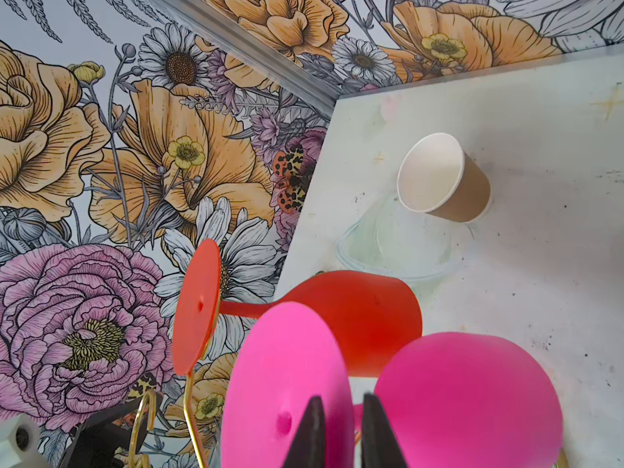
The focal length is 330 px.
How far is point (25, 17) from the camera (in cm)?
49.0
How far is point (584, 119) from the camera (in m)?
0.347
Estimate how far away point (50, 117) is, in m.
0.525
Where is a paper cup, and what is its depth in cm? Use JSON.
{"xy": [442, 183], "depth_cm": 35.8}
